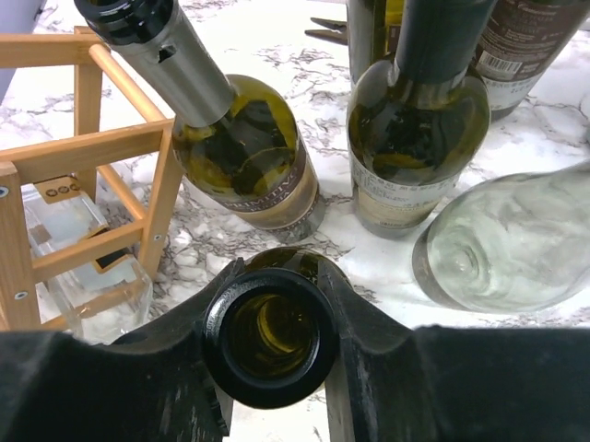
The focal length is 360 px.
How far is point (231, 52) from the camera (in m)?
0.444
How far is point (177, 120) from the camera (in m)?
0.191
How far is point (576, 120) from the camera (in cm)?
35.5
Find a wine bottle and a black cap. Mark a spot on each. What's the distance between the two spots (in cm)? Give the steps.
Wine bottle: at (527, 32), depth ~ 24.1 cm
Black cap: at (122, 22), depth ~ 10.9 cm
Offset across the image ~ 22.0 cm
Depth offset = 24.1 - 10.9 = 13.2 cm
Straight-line distance = sqrt(offset across the image**2 + depth offset**2) = sqrt(22.0**2 + 13.2**2) = 25.7 cm
